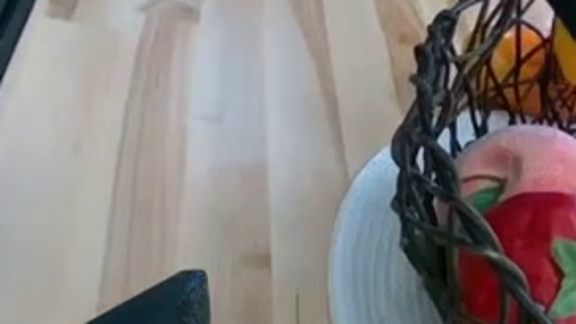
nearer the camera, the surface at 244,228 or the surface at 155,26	The surface at 244,228.
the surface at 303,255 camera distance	31.3 centimetres.
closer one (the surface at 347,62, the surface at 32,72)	The surface at 32,72.
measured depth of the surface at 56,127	33.8 centimetres.
